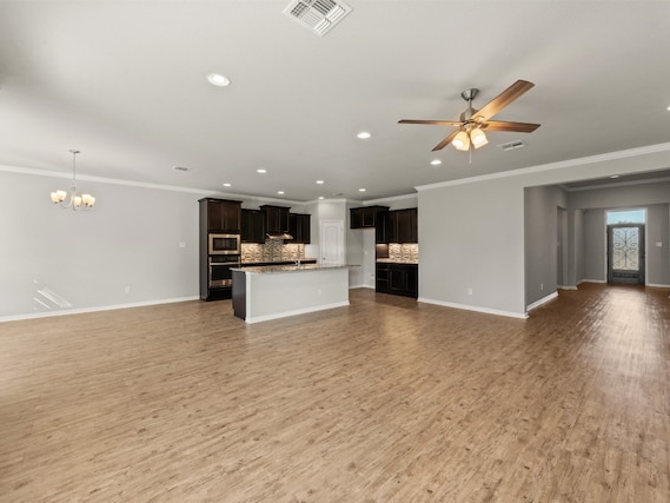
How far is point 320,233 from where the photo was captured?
9.42 m

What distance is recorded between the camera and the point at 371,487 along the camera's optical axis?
5.72 feet

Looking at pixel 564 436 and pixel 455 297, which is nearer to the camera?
pixel 564 436

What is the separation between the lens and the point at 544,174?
5.39m

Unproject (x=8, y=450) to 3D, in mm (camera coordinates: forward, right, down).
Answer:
(2018, -2211, 1347)

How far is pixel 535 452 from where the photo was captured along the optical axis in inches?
80.5

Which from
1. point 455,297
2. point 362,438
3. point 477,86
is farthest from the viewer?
point 455,297

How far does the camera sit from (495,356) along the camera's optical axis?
3789 millimetres

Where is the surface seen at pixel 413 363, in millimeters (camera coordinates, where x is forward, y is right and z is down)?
(3537, 917, 1302)

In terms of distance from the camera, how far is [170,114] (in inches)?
127

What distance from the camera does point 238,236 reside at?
7735mm

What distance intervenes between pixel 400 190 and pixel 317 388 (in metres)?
5.90

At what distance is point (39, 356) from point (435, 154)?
6026 mm

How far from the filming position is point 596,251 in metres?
10.3

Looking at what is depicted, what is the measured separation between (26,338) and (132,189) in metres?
3.50

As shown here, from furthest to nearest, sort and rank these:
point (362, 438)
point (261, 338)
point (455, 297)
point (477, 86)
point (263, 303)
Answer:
point (455, 297) > point (263, 303) > point (261, 338) > point (477, 86) > point (362, 438)

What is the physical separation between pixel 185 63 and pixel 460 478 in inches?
135

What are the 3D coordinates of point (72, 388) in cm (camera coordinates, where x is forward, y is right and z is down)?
(292, -257, 134)

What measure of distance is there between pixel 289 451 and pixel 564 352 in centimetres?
375

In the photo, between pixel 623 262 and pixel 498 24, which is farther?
pixel 623 262

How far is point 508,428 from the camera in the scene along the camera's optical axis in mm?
2316

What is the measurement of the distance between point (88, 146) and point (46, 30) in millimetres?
2789

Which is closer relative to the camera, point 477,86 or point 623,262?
point 477,86
